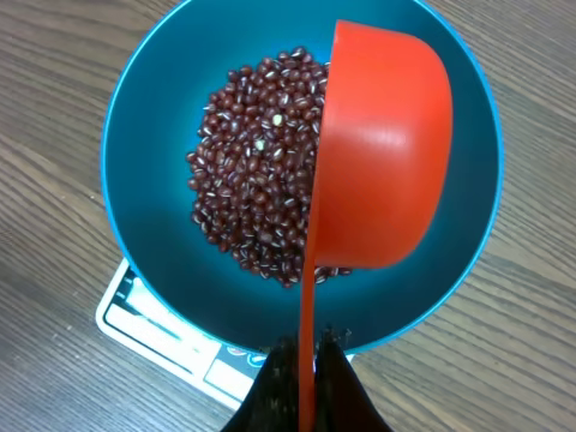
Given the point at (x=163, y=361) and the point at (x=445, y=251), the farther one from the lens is the point at (x=163, y=361).
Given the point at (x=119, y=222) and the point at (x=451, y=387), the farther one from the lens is the point at (x=451, y=387).
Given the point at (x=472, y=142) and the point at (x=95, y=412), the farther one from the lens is the point at (x=95, y=412).
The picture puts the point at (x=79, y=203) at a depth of 27.1cm.
